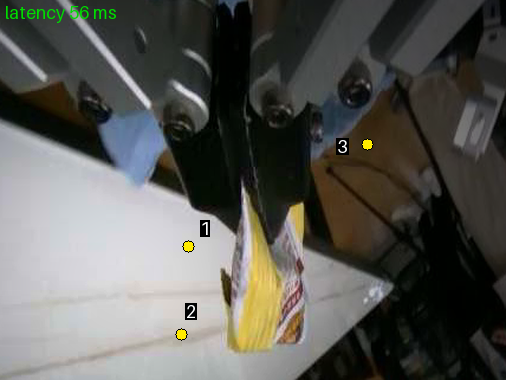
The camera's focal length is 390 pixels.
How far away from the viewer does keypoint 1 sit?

396 mm

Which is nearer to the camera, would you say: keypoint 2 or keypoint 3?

keypoint 2

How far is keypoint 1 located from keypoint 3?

1571 mm

